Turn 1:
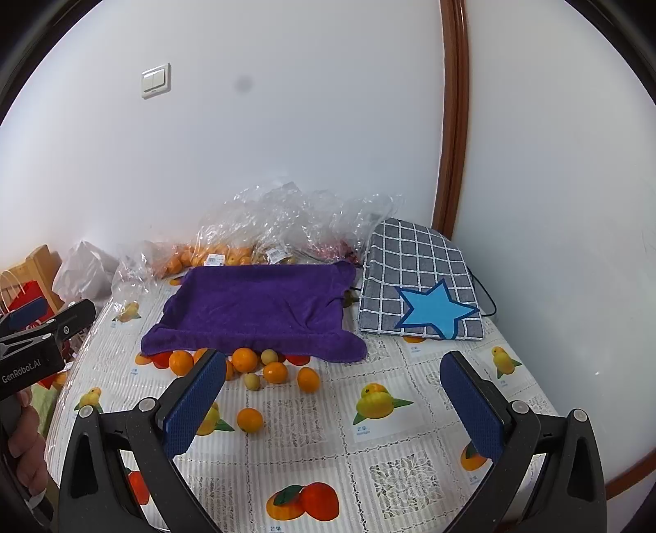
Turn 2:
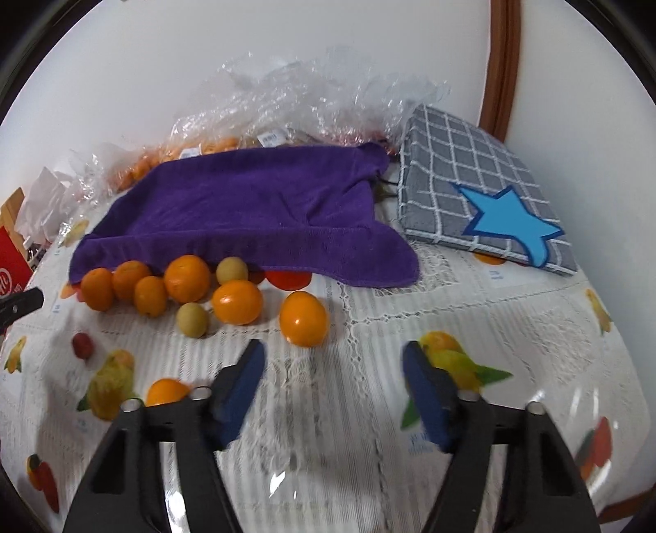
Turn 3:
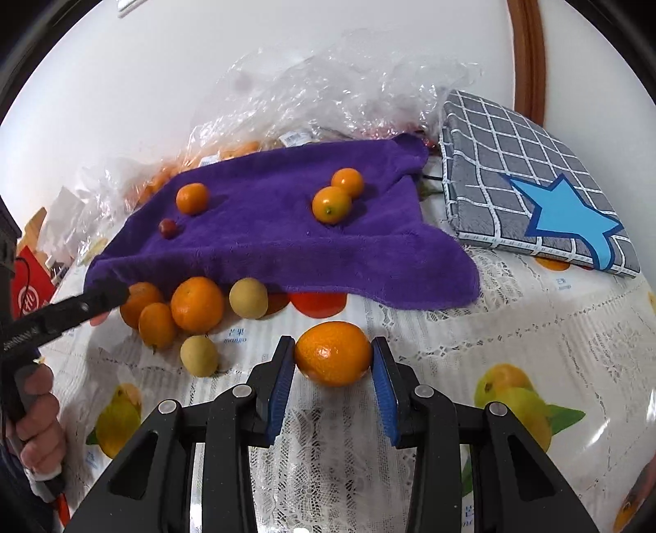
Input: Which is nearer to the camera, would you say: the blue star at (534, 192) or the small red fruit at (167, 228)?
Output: The blue star
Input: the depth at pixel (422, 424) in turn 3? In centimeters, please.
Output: 6.4 cm
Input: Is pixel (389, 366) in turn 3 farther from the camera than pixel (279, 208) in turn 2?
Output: Nope
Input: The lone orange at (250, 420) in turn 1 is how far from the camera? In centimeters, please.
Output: 27.0 cm
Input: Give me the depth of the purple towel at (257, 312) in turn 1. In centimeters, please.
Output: 46.4 cm
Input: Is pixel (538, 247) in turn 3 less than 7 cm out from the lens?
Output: Nope
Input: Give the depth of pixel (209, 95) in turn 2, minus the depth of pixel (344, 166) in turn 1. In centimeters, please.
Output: -28.4 cm
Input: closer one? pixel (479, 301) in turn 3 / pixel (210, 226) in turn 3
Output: Pixel (479, 301) in turn 3
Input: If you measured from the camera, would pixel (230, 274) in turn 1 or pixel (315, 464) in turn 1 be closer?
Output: Pixel (315, 464) in turn 1
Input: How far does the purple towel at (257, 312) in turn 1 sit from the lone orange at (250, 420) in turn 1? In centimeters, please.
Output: 22.8 cm
